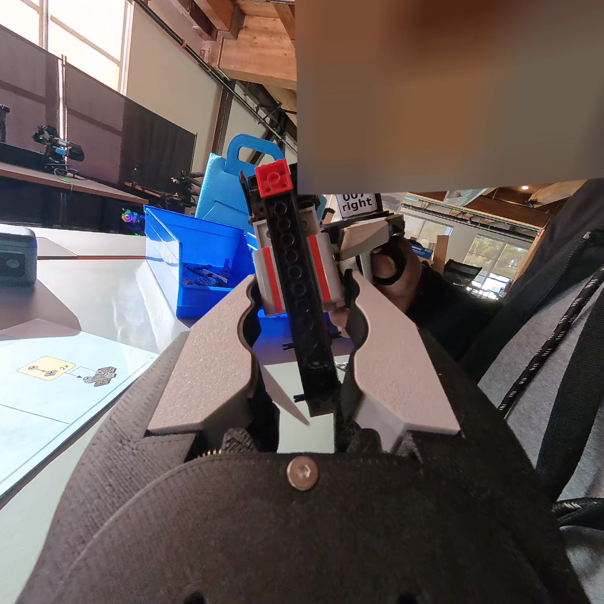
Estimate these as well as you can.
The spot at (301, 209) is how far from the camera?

The camera is 125 millimetres from the spot at (301, 209).

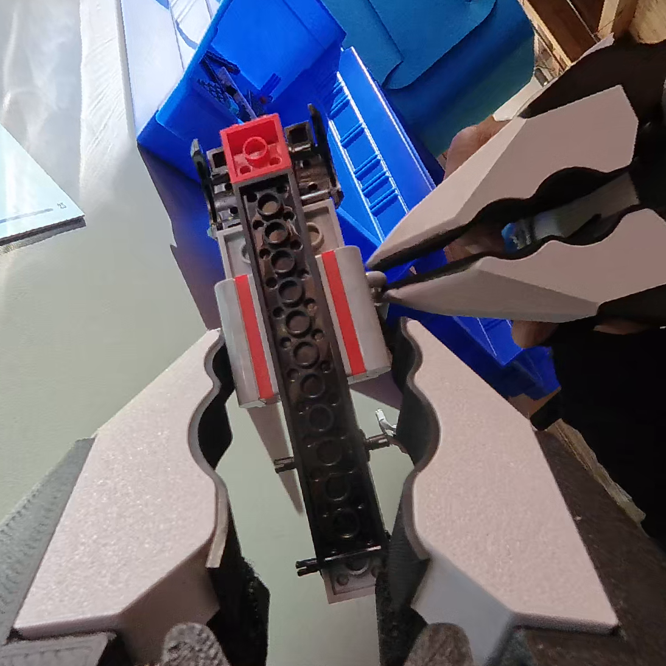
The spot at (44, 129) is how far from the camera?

The camera is 227 millimetres from the spot at (44, 129).

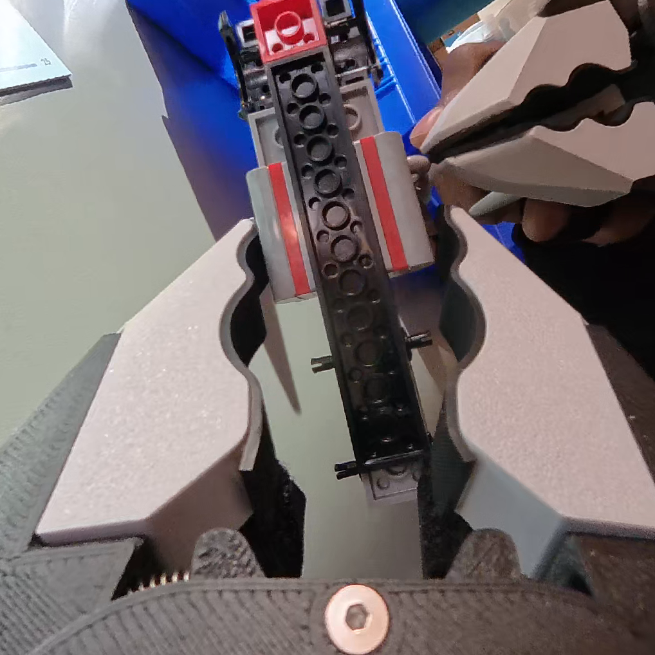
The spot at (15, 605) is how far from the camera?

The camera is 61 millimetres from the spot at (15, 605).

